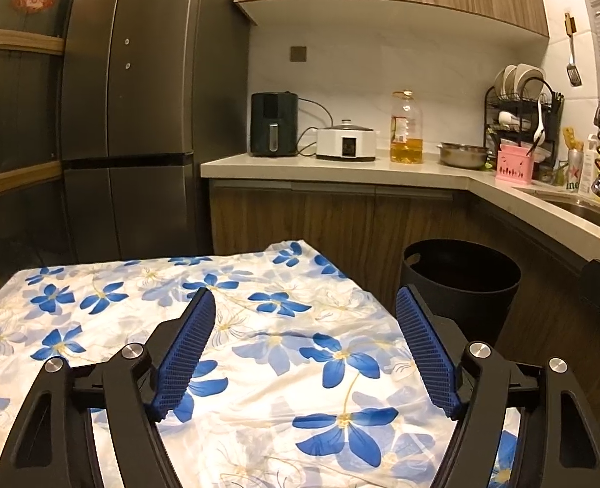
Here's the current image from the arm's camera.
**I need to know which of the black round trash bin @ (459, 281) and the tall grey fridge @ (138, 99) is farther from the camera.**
tall grey fridge

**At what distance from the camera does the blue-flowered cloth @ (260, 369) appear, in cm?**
33.9

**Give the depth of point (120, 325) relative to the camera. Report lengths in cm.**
38.1

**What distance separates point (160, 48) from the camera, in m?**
0.782

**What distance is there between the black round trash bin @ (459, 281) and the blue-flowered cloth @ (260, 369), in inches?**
17.8

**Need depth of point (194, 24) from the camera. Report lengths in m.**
0.780

